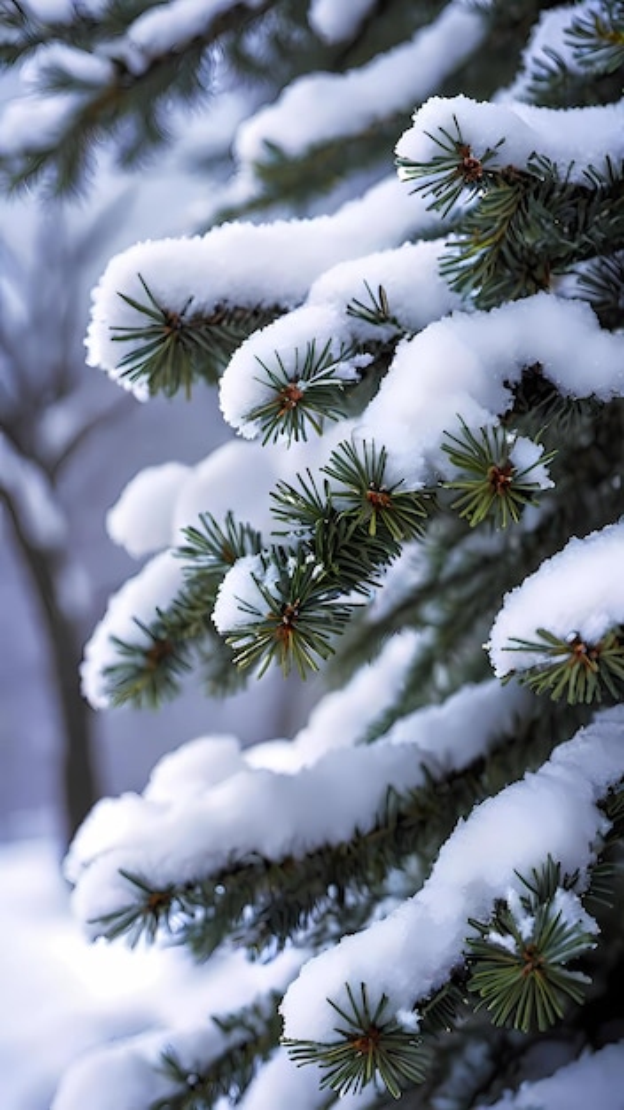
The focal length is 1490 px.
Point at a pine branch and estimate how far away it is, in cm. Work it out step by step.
Position in the image: (321, 871)
Edges: (109, 938), (552, 743)
Size in pixels = √((552 - 109)² + (938 - 743)²) = 484 px
Actual size ≈ 22.0 cm
Distance = focal length × actual size / size in pixels = 1490 × 22.0 / 484 = 67.7 cm
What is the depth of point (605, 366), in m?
0.580
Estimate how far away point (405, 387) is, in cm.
57.0
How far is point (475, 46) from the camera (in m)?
0.847
